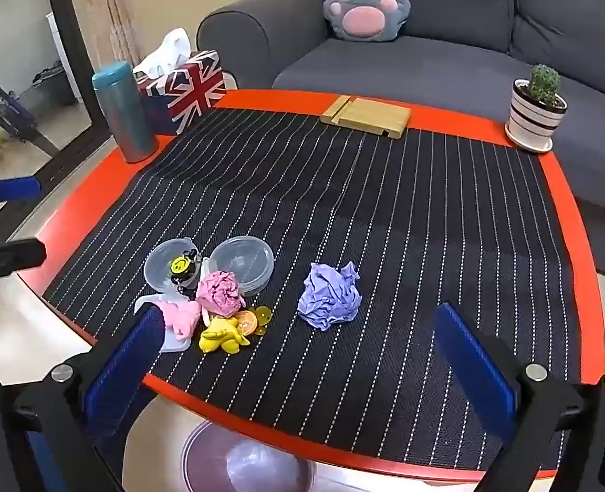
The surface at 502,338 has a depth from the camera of 24 centimetres.
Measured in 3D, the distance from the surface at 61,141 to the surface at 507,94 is 225 centimetres.
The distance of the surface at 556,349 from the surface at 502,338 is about 6 centimetres.
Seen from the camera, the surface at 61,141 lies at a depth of 155 centimetres.
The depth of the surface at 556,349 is 22 centimetres.
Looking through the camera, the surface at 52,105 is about 199 centimetres away.
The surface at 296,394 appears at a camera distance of 24 centimetres.
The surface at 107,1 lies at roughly 89 centimetres from the camera.
